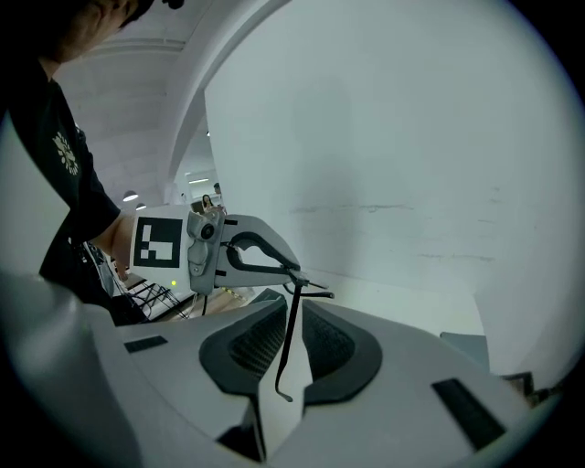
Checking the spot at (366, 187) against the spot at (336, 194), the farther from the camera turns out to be the spot at (336, 194).
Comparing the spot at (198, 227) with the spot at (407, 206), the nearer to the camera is the spot at (198, 227).
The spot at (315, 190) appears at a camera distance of 516 millimetres.
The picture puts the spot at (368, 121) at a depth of 317 millimetres.
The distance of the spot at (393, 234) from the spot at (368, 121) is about 364 millimetres.
